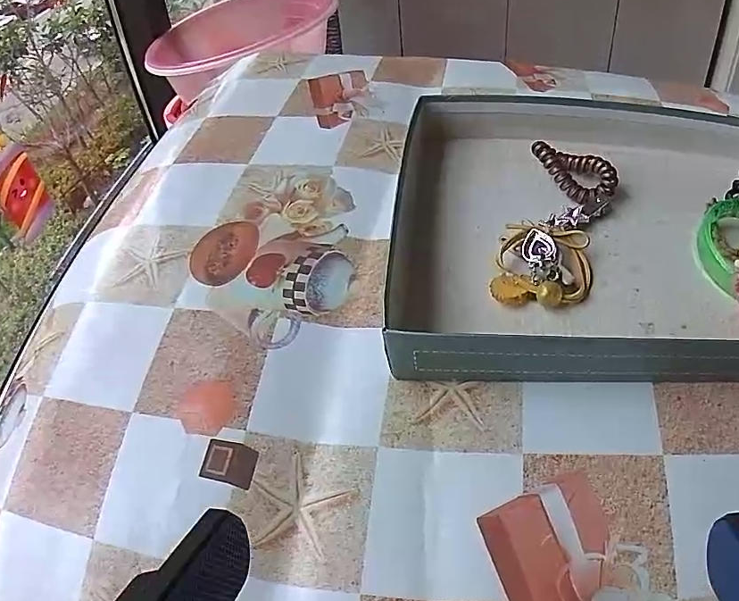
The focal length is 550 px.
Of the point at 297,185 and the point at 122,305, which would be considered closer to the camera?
the point at 122,305

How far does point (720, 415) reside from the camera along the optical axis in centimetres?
21.4

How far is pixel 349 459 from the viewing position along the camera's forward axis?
23.0cm

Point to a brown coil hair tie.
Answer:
(575, 166)

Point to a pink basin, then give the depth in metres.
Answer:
[243, 37], 1.118 metres

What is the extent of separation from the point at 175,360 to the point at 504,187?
21.9cm

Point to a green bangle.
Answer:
(725, 233)

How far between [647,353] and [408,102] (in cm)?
29.4

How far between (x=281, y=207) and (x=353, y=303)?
0.303 feet

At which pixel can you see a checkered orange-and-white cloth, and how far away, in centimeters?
[444, 496], 21.3 centimeters

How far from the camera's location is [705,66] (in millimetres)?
1220

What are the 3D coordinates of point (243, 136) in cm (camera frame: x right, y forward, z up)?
(-10.0, 40.3, 12.5)

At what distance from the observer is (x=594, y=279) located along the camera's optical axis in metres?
0.27

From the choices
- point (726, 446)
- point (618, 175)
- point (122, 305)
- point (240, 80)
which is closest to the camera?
point (726, 446)

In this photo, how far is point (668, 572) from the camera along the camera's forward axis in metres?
0.17

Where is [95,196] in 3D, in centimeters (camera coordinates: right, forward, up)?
(-57.4, 102.9, 22.1)

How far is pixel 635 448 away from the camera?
212 mm

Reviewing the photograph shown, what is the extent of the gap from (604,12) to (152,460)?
1.45m

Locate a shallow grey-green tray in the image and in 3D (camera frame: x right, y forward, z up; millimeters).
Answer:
[649,363], at (122, 219, -26)

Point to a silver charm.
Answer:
[543, 269]

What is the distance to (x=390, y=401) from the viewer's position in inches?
9.72

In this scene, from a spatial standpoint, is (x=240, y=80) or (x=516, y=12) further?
(x=516, y=12)

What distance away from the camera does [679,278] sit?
267 millimetres
